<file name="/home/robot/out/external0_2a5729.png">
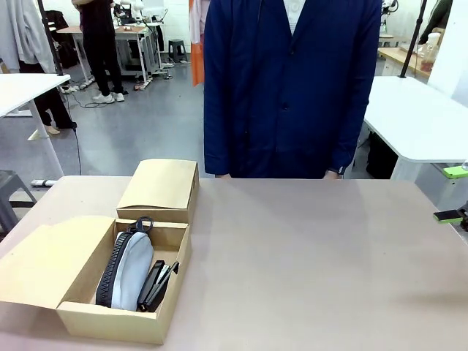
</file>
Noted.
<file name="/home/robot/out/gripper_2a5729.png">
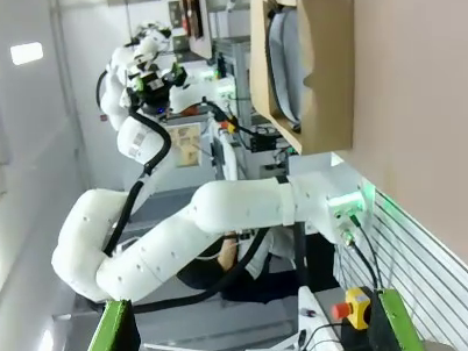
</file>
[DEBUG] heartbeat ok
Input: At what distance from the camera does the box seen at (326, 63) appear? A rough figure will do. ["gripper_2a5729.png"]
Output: 0.6 m
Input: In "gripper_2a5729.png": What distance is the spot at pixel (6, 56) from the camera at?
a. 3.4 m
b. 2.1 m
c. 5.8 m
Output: a
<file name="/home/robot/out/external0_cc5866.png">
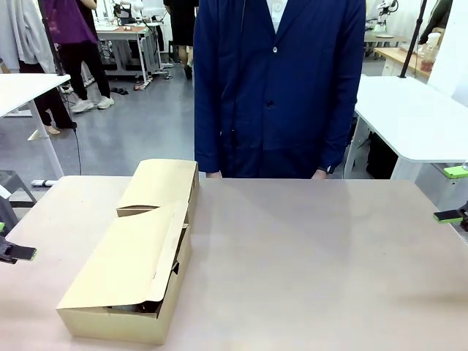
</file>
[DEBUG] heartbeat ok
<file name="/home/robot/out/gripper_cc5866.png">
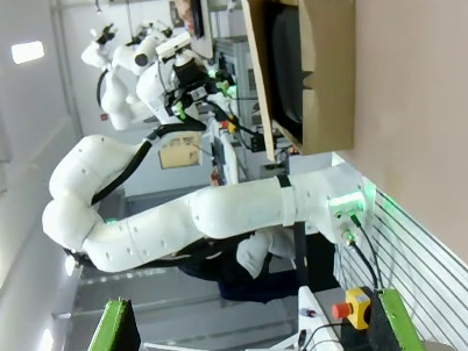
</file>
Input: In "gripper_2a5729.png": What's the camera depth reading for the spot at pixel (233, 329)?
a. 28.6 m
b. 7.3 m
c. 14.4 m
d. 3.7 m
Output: d
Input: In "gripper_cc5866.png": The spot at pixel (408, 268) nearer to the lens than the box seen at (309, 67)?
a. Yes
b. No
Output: b
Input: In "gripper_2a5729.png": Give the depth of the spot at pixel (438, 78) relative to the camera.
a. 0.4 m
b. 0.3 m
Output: a
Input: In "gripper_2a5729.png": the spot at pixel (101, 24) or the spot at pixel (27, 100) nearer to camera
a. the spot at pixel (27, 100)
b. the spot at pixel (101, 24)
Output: a
